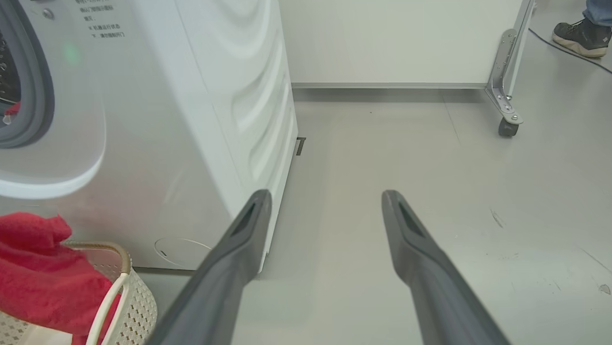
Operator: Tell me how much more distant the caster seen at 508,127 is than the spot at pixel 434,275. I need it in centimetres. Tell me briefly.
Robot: The caster seen at 508,127 is farther by 68 cm.
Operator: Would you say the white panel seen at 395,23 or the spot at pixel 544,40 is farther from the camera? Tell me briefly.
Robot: That's the spot at pixel 544,40.
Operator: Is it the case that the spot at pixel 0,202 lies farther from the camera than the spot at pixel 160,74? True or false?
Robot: true
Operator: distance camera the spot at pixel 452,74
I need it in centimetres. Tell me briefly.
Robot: It's about 86 cm away.
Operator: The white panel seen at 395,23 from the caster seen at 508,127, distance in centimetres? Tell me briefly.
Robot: I'd say 42 cm.
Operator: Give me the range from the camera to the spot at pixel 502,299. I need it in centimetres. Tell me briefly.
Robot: 45 cm.
